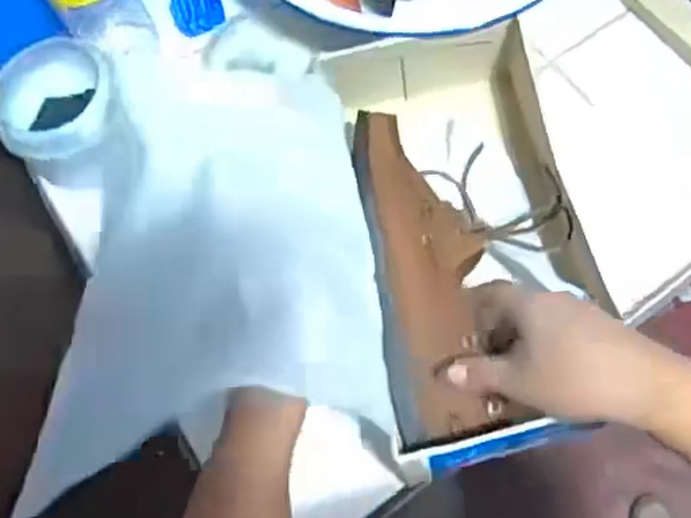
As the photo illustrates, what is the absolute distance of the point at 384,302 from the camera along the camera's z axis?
51.5 cm

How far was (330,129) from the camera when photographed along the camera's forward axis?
54.0cm

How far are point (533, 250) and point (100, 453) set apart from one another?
0.305 metres

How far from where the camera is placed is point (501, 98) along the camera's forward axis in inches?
24.58

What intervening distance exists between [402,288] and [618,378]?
153 millimetres

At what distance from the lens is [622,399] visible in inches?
16.08

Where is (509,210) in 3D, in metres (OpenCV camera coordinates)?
(0.124, -0.037, 0.593)

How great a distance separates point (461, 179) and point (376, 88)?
10.0 cm

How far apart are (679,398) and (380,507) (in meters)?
0.218

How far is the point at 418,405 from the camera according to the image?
19.95 inches

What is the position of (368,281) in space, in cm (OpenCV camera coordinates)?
(1.6, 1.3, 51.4)

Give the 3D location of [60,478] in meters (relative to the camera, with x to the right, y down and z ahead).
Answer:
(-0.146, 0.112, 0.455)

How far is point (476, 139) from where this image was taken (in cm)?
61.6

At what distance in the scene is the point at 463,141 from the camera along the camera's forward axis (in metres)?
0.621

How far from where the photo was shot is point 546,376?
16.83 inches

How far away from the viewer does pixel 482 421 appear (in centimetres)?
50.3

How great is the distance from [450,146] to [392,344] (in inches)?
7.47
